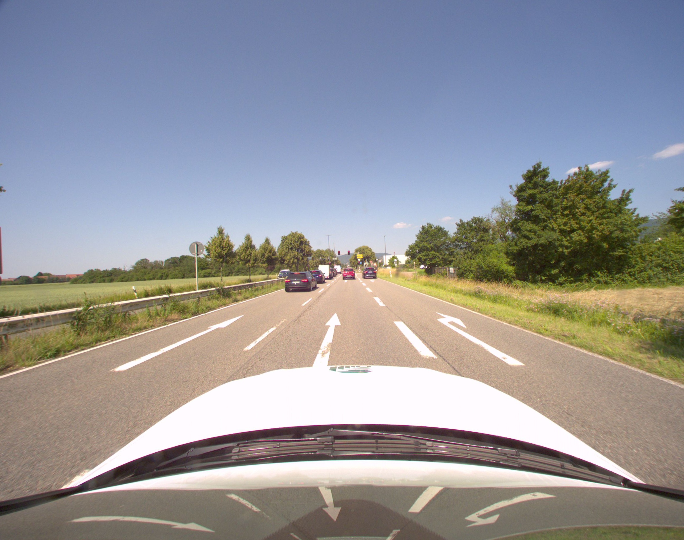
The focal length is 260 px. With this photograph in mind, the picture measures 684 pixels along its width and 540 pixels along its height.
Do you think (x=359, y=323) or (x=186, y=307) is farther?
(x=186, y=307)

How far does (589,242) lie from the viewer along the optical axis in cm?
2253

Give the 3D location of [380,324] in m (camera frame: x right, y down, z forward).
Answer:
(0.93, 1.52, 7.09)

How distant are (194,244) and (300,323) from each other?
22.0 ft

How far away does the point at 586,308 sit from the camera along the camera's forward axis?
7.24 meters

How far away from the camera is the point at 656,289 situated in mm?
19770

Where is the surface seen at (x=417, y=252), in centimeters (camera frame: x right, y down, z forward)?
(1286, -291, 4636)

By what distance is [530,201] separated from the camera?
23.1 m

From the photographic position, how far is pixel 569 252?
20487 millimetres

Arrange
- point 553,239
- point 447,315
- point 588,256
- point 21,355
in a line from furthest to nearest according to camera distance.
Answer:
point 588,256 → point 553,239 → point 447,315 → point 21,355

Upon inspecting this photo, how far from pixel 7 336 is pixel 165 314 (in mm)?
3288

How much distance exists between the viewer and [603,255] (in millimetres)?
21513

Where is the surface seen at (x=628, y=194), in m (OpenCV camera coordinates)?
(22.66, -5.86, 20.57)

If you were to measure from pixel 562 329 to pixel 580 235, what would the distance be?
20.1 m

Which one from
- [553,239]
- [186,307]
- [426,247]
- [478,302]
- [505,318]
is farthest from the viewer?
[426,247]

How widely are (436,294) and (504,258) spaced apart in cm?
1417

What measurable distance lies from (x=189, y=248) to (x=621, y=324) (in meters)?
14.0

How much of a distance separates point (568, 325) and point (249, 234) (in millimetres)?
56087

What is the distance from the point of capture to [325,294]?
15.7m

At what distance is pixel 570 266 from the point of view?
73.9 ft

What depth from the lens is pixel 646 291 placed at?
1902 cm

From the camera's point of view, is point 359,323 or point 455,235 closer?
point 359,323

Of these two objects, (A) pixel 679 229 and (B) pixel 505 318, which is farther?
(A) pixel 679 229
